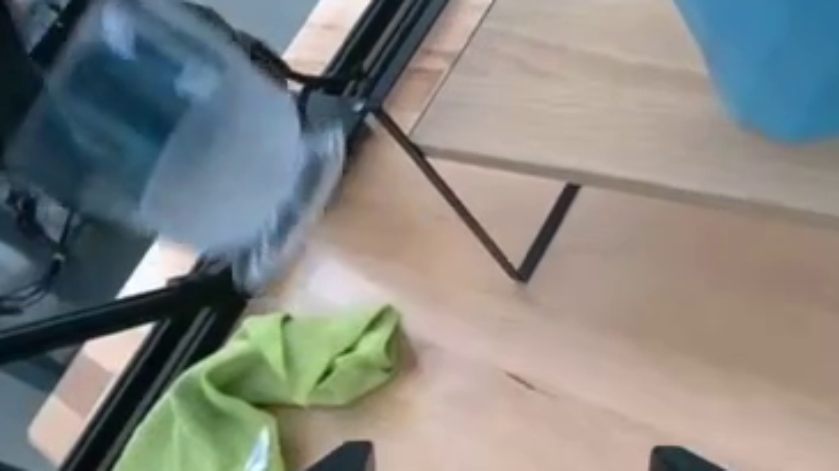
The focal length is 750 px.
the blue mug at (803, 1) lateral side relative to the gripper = Right.
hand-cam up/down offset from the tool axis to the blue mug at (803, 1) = Up: 7 cm.
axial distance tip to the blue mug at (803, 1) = 15 cm.
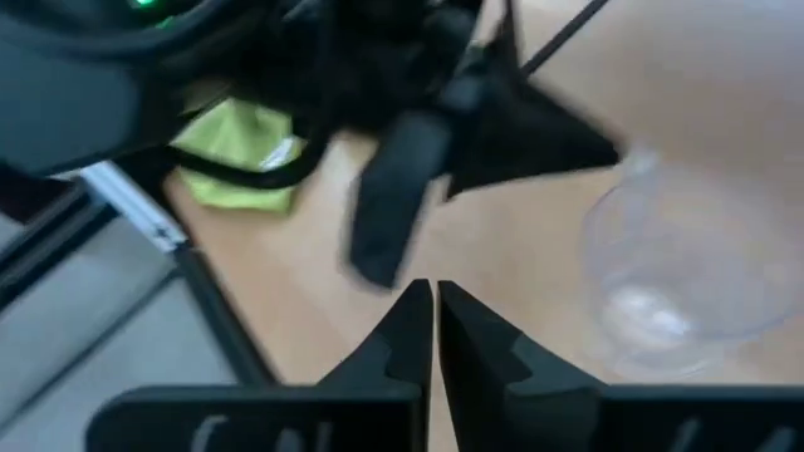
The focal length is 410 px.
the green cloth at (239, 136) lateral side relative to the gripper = Left.
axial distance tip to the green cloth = 30 cm.
